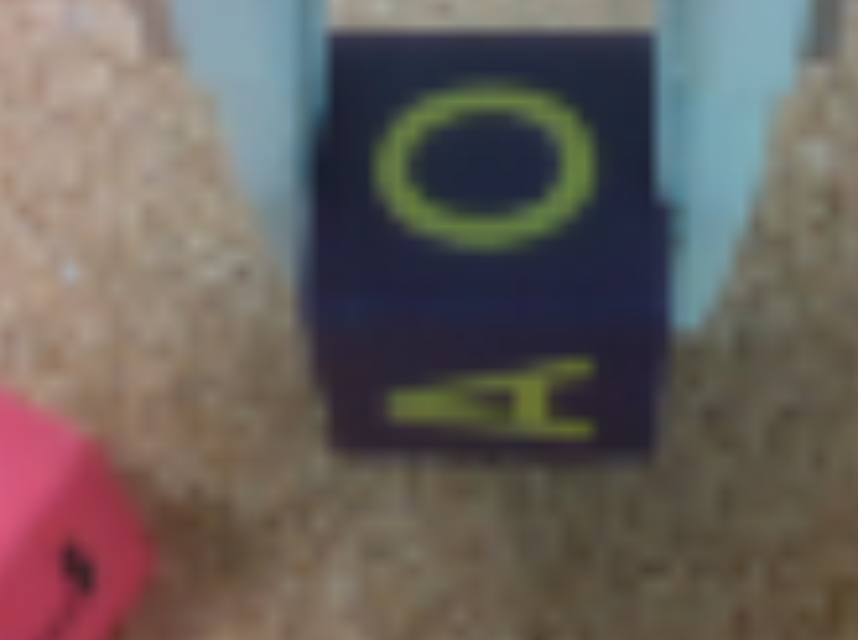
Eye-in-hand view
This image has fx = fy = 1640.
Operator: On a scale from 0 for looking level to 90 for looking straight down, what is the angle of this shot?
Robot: 58 degrees
